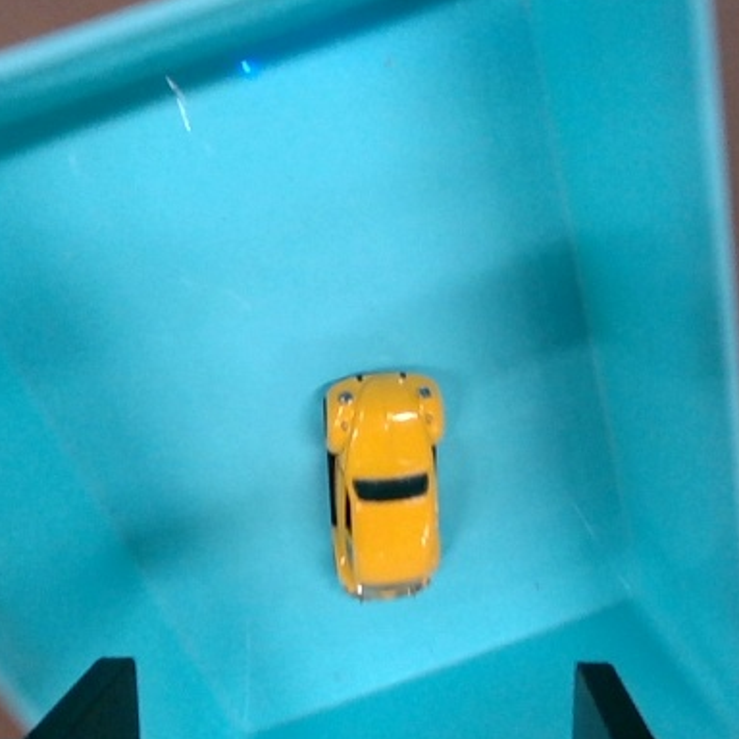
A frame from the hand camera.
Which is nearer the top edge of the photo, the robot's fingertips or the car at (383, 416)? The car at (383, 416) is nearer the top of the photo than the robot's fingertips.
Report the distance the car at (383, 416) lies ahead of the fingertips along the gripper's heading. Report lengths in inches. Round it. It's 5 inches.
